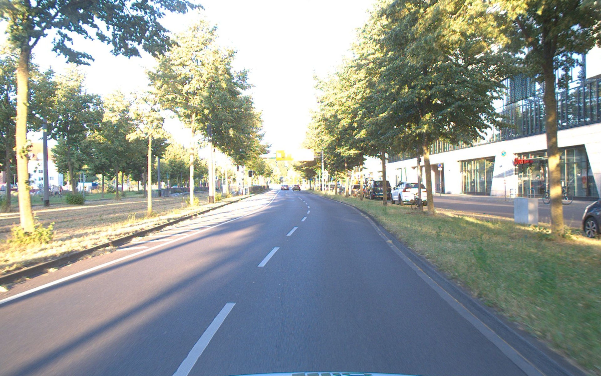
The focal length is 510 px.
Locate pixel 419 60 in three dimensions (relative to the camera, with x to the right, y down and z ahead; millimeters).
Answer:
(2284, -2360, 10082)

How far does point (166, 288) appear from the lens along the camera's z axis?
285 inches

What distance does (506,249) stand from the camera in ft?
30.9

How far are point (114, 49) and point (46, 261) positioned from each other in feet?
20.6

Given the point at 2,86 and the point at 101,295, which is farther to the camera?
the point at 2,86

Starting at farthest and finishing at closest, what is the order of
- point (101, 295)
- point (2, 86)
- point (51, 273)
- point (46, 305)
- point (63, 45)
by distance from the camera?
point (2, 86)
point (63, 45)
point (51, 273)
point (101, 295)
point (46, 305)

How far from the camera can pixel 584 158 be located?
107ft

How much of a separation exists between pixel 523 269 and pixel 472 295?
134cm

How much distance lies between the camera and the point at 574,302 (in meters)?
5.32

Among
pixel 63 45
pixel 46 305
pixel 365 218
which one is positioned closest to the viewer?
pixel 46 305

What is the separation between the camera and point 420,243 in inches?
426

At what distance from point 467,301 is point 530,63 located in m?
9.50

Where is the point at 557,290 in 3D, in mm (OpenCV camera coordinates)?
(2855, 1139, 5712)

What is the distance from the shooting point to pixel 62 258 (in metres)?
9.53

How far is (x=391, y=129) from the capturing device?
2539 centimetres

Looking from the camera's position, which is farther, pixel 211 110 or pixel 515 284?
pixel 211 110

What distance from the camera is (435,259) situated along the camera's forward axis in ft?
29.8

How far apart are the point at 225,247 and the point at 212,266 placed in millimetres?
2618

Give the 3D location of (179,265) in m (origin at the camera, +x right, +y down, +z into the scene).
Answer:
(-2.33, 1.42, 9.36)

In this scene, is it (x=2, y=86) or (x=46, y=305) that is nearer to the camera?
(x=46, y=305)

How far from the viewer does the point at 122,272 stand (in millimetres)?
8671

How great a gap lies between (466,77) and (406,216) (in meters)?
5.83

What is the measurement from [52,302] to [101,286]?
114cm
